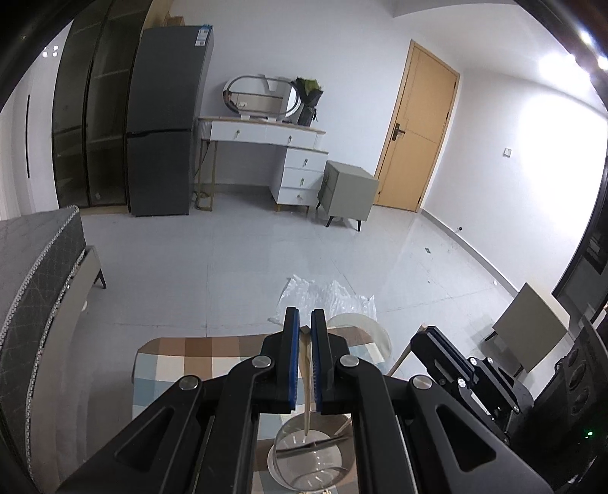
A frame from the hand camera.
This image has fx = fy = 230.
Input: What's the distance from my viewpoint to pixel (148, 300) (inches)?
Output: 35.6in
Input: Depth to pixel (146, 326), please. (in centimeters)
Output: 79.7cm
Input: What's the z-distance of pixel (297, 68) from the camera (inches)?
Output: 60.6in
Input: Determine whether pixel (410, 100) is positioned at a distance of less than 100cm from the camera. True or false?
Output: false
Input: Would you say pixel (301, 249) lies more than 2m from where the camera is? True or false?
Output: false
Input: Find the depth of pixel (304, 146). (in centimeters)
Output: 161.2cm
